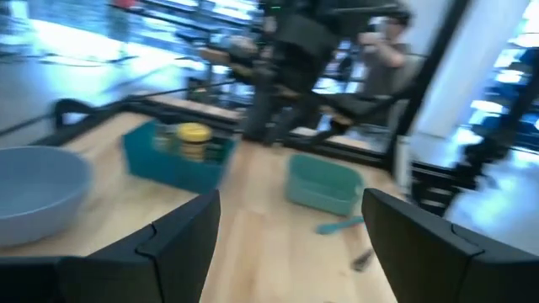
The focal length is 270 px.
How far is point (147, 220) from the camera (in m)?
0.399
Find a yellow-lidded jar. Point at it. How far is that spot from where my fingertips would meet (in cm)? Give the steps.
Where the fingertips would meet: pixel (296, 201), depth ≈ 11.0 cm
Yellow-lidded jar: pixel (194, 133), depth ≈ 44.3 cm
Forward = object depth - fingertip depth = 44.3 - 11.0 = 33.3 cm
Right of the fingertips ≈ -13.5 cm
Down from the fingertips ≈ -5.3 cm
Distance = √(forward² + right² + down²) = √(33.3² + (-13.5)² + (-5.3)²) = 36.3 cm
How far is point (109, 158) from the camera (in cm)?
51.5
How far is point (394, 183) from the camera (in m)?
0.692
